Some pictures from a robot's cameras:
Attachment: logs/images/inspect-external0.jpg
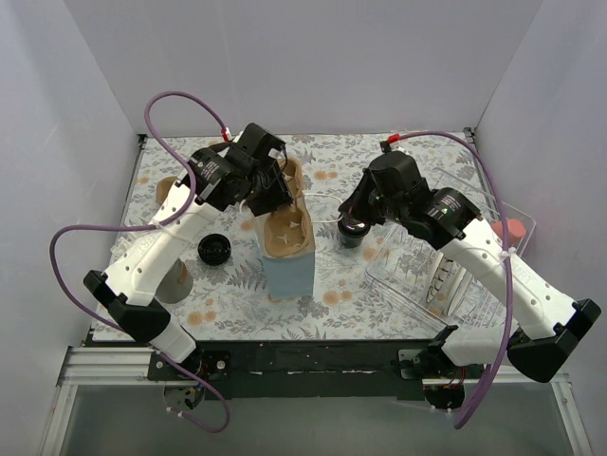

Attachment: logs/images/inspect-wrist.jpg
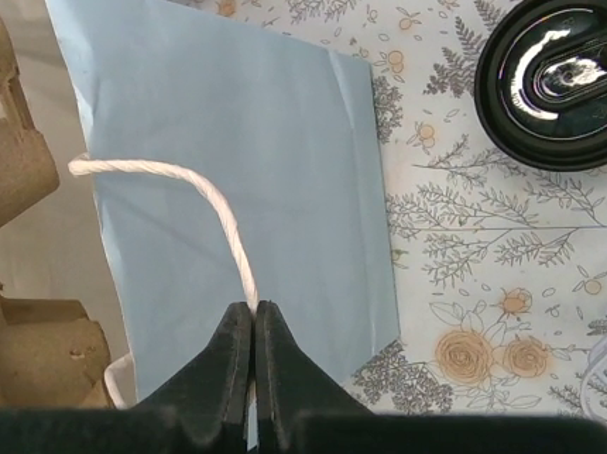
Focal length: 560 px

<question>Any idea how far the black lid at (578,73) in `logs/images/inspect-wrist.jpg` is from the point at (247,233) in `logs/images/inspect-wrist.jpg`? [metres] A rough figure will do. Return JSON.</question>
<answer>{"answer_m": 0.17}</answer>
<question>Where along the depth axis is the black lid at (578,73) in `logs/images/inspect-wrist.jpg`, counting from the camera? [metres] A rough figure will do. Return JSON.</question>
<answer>{"answer_m": 0.27}</answer>
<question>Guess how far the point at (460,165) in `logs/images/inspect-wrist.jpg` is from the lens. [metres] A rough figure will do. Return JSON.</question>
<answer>{"answer_m": 0.40}</answer>
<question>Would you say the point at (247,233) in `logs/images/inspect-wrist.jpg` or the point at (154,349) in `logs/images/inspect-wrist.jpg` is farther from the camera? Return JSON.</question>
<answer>{"answer": "point at (247,233) in `logs/images/inspect-wrist.jpg`"}</answer>
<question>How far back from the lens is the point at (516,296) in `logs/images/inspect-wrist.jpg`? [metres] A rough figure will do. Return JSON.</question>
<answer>{"answer_m": 0.39}</answer>
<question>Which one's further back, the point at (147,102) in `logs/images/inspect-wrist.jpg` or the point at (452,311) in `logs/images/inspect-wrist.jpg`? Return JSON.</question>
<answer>{"answer": "point at (452,311) in `logs/images/inspect-wrist.jpg`"}</answer>
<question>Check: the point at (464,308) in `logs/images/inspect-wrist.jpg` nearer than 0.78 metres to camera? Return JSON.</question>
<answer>{"answer": true}</answer>
